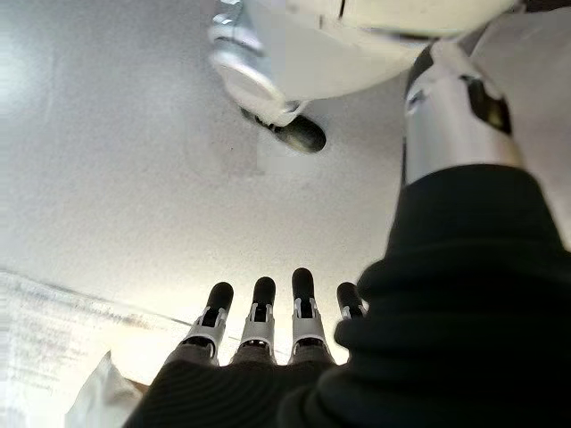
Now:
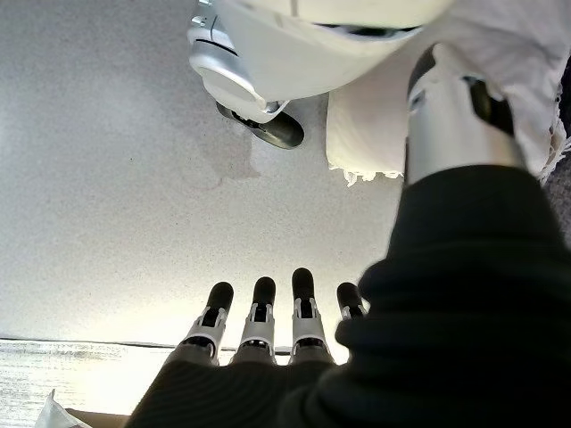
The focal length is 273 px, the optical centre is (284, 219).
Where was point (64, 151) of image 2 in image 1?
[172, 128]
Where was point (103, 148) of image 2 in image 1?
[207, 133]
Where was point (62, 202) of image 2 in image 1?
[156, 175]
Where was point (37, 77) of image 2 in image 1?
[166, 55]
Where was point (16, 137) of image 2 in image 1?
[132, 106]
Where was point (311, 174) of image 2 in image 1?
[391, 198]
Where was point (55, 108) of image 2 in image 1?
[176, 87]
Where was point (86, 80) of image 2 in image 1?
[210, 68]
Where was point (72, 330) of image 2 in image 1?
[128, 296]
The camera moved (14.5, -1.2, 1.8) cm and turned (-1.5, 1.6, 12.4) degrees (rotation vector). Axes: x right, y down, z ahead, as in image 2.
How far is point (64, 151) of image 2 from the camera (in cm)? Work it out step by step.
In image 1: (172, 128)
Lens distortion: small
With the camera's turn undone = (172, 128) rotated by (1.5, -1.6, -12.4) degrees = (144, 146)
Disparity in x = 144 - 64 = 80 px
Pixels from centre = 144 - 284 = -140 px
Depth = (focal length * move right - pixels from centre * move ahead) / disparity = (273 * 14.5 - (-140) * 1.8) / 80 = (3958.5 - (-252)) / 80 = 4210.5 / 80 = 52.6 cm
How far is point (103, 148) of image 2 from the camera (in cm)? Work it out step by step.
In image 1: (207, 133)
Lens distortion: small
With the camera's turn undone = (207, 133) rotated by (1.5, -1.6, -12.4) degrees = (180, 144)
Disparity in x = 180 - 103 = 77 px
Pixels from centre = 180 - 284 = -104 px
Depth = (focal length * move right - pixels from centre * move ahead) / disparity = (273 * 14.5 - (-104) * 1.8) / 77 = (3958.5 - (-187.2)) / 77 = 4145.7 / 77 = 53.8 cm
